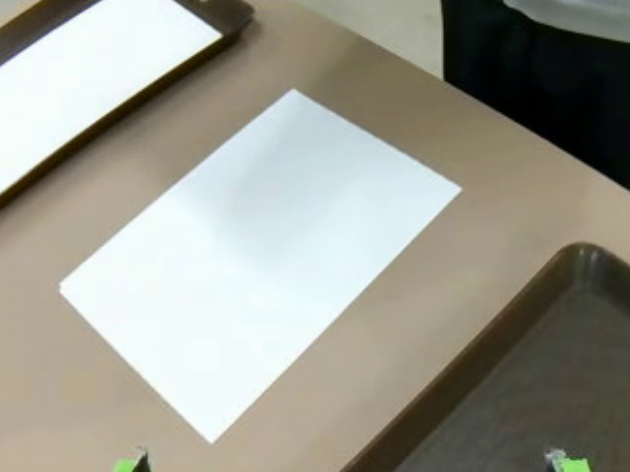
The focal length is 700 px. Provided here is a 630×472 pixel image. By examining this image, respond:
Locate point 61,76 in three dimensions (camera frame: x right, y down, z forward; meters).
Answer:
(-0.294, -0.185, 0.766)

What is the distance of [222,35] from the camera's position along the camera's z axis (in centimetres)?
72.2

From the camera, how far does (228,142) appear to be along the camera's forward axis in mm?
666

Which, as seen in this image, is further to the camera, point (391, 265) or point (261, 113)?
point (261, 113)

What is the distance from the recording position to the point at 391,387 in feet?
1.634

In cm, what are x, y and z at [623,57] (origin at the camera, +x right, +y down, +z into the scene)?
(33.5, -20.0, 70.4)

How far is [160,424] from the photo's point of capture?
507 mm

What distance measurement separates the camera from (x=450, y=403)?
472mm

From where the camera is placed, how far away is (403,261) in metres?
0.560

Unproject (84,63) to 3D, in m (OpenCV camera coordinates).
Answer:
(-0.269, -0.202, 0.774)

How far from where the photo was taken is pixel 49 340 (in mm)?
565

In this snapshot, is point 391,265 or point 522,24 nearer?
point 391,265

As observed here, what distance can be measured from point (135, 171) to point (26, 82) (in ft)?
0.765

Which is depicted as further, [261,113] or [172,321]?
[261,113]

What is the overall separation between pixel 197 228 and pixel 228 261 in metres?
0.049

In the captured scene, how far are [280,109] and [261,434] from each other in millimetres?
327

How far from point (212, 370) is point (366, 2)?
1.933 metres

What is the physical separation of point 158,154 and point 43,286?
17.0 centimetres

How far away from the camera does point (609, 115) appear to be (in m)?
0.782

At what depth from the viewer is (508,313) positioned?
490mm

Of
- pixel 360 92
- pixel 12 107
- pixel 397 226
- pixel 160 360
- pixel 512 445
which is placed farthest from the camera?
pixel 12 107

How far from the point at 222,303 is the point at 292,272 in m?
0.062

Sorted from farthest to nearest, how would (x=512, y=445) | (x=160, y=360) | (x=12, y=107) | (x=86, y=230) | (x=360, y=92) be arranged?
(x=12, y=107) → (x=360, y=92) → (x=86, y=230) → (x=160, y=360) → (x=512, y=445)
